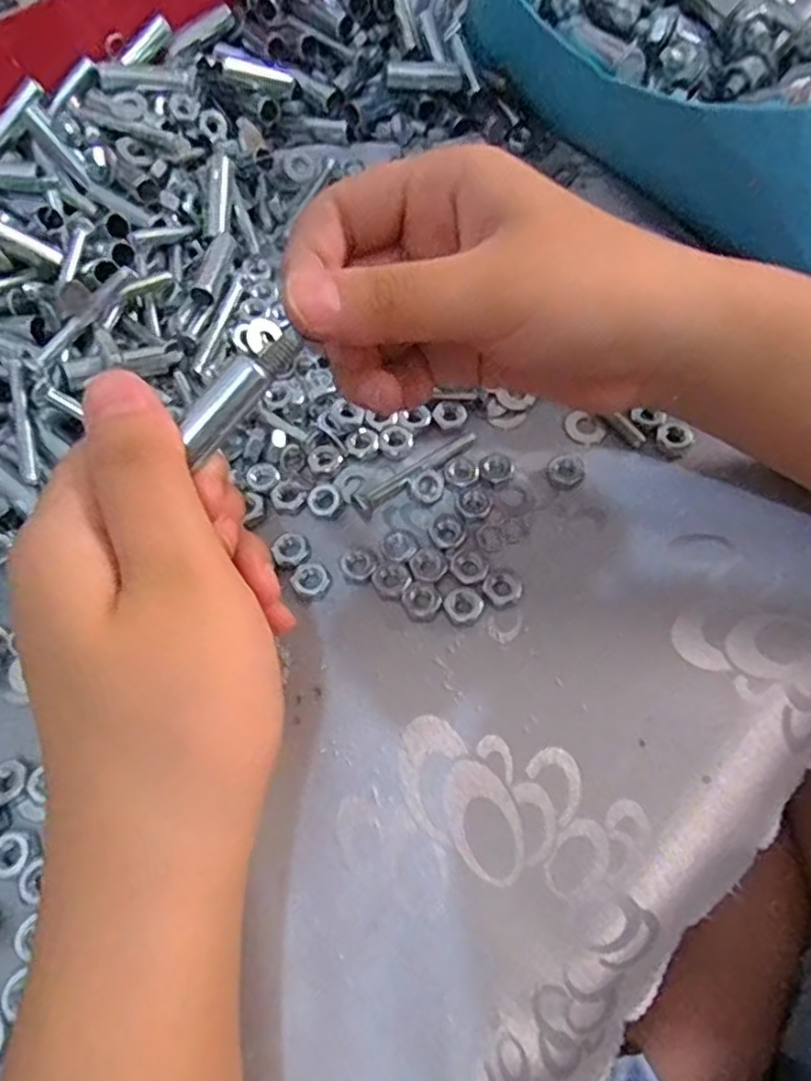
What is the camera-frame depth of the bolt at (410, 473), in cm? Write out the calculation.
Opposite edges: (357, 510), (470, 433)
Actual span parallel to the image plane: about 5.3 cm
Apparent span = sqrt((470 - 357)^2 + (510 - 433)^2) = 137 px
Focal length: about 670 px
Depth = focal length * actual span / apparent span = 670 * 5.3 / 137 = 25.9 cm
